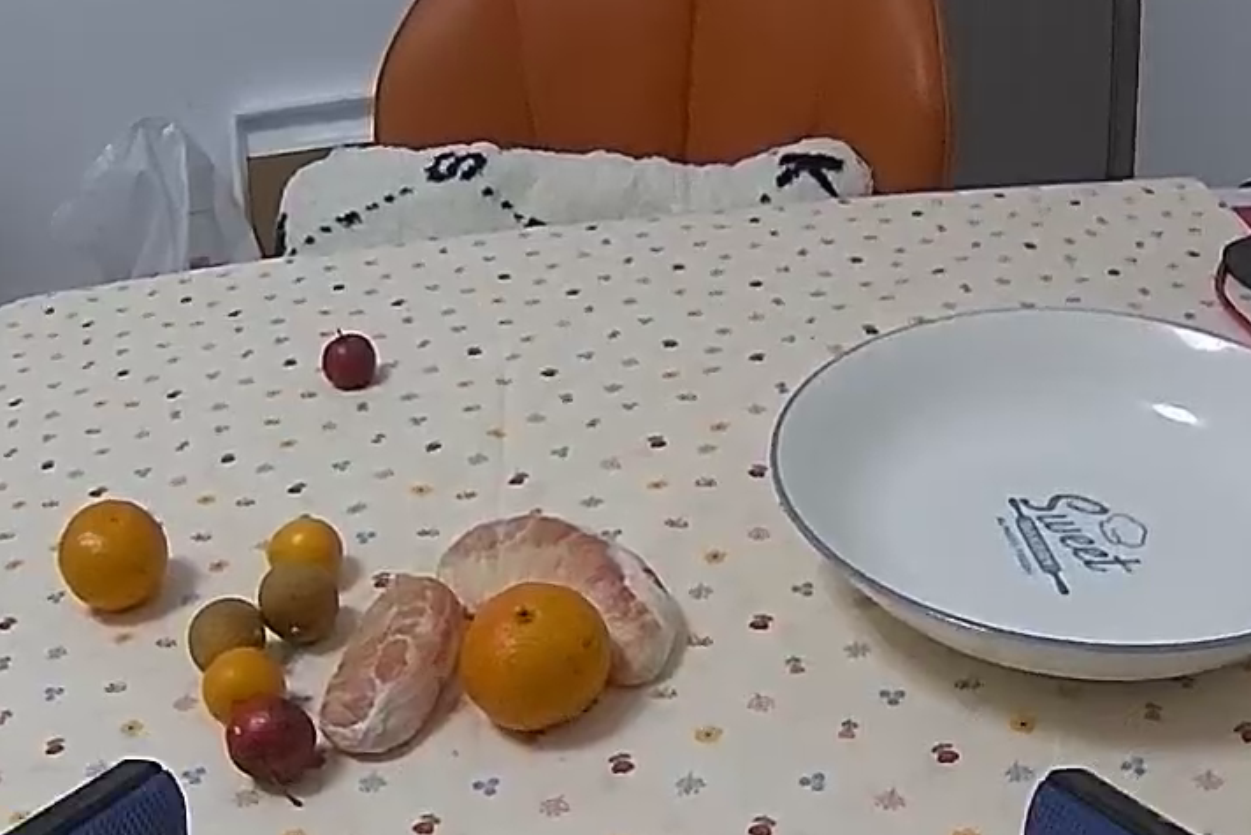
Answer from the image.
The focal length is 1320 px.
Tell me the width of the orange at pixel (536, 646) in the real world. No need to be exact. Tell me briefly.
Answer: I'd put it at 41 mm.
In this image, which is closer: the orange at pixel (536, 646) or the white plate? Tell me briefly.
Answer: Going with the orange.
